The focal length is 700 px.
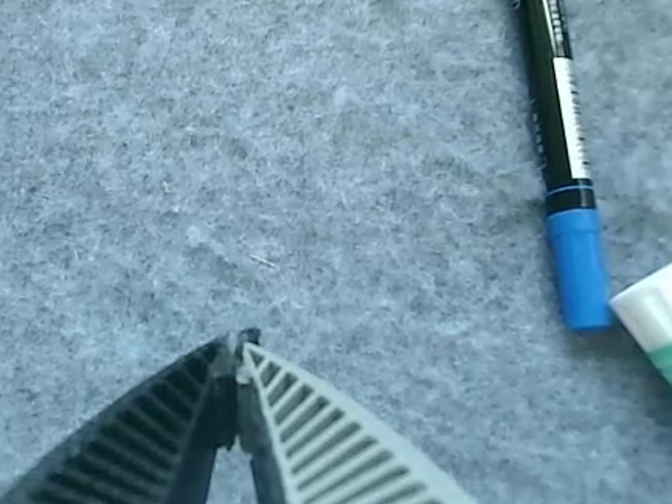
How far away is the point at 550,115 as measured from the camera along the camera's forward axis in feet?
0.544

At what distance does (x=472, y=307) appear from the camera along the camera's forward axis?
16.3cm

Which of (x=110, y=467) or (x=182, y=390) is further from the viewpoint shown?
(x=182, y=390)

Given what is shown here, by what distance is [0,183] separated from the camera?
188 millimetres

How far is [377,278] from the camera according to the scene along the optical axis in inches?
6.62

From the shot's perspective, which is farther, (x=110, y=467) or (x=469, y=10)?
(x=469, y=10)

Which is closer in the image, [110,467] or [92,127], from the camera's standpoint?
[110,467]

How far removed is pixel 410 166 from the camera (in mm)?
172

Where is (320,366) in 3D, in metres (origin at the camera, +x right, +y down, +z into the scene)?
(-0.004, 0.027, 0.167)

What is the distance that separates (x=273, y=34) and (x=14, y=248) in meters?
0.090

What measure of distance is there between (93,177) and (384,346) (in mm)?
89

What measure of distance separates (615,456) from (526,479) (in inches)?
0.73

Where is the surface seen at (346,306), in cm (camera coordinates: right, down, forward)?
(0.3, 1.3, 16.8)

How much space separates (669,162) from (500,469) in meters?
0.077

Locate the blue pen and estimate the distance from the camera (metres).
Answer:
[547, 72], 0.168 metres

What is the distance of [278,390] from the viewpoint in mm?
116

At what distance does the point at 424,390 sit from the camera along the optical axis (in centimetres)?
16.1

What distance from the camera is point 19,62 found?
194 mm
